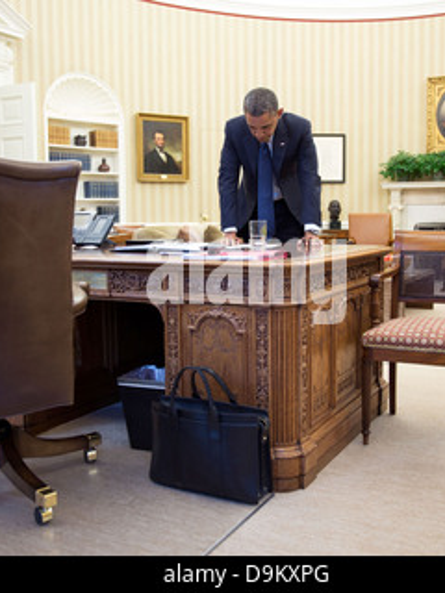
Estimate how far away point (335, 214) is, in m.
8.086
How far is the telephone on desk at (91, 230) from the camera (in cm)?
344.0
